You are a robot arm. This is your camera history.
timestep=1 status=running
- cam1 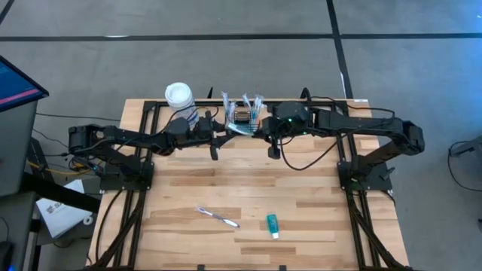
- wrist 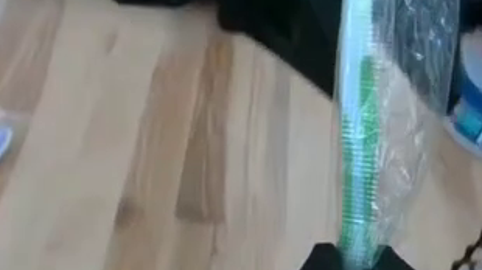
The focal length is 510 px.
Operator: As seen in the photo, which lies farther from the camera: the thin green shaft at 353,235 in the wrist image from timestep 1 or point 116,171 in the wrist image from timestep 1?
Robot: Point 116,171 in the wrist image from timestep 1
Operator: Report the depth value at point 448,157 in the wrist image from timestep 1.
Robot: 458 millimeters
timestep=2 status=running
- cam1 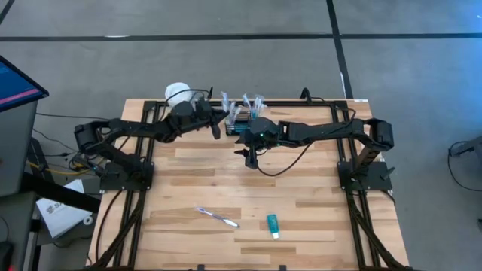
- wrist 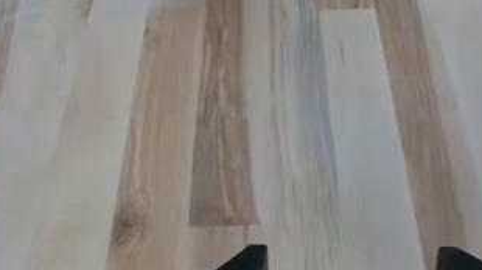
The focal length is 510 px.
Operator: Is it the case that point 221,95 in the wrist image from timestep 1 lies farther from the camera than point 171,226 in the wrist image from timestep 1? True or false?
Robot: True
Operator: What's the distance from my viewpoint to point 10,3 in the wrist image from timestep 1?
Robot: 555 millimeters
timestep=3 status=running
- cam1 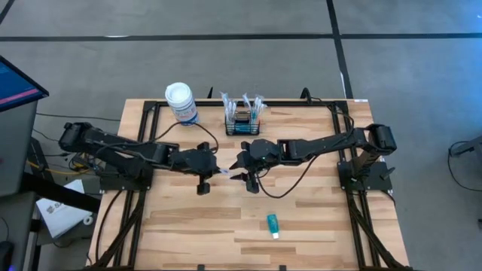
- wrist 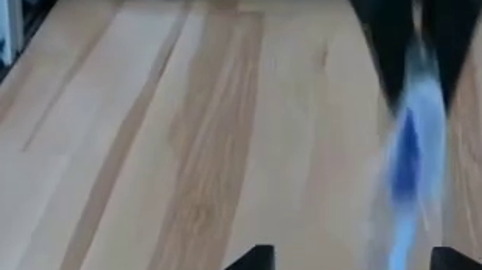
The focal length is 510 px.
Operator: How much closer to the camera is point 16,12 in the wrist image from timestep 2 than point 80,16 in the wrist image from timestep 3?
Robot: 100 millimeters
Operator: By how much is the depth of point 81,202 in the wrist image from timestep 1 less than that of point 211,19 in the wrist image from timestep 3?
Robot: 69 millimeters
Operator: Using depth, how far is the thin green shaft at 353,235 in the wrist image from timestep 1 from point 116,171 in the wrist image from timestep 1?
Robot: 352 millimeters
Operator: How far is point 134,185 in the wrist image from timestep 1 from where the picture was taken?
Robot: 420 millimeters
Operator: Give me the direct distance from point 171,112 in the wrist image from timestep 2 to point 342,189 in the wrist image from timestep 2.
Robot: 125 millimeters
